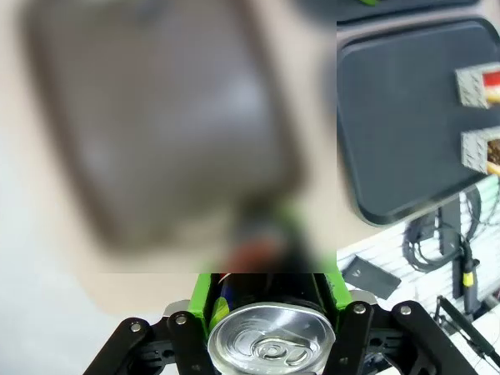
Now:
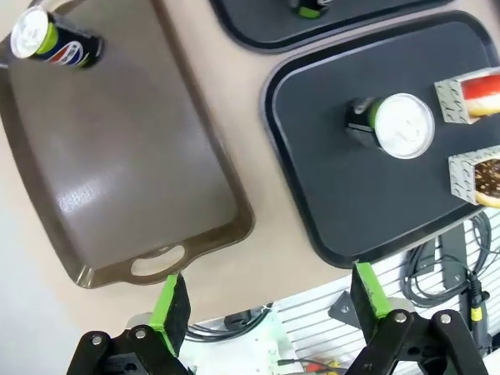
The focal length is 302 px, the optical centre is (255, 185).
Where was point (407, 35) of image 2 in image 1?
[437, 29]
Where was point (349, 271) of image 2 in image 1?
[377, 230]
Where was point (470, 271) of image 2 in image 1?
[464, 238]
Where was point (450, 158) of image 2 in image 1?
[463, 133]
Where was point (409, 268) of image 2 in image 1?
[413, 234]
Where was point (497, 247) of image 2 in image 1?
[485, 218]
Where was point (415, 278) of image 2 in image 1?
[418, 243]
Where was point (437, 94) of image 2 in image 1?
[457, 79]
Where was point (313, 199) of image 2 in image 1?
[358, 162]
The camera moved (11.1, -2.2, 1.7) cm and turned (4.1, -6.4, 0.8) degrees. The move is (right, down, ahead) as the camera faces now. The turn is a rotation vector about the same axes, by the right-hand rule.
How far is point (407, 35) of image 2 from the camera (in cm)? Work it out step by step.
In image 1: (437, 29)
Lens distortion: too large to triangulate
Estimated depth ≈ 30.4 cm
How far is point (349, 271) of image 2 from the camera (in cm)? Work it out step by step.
In image 1: (377, 230)
Lens distortion: too large to triangulate
Estimated depth ≈ 37.9 cm
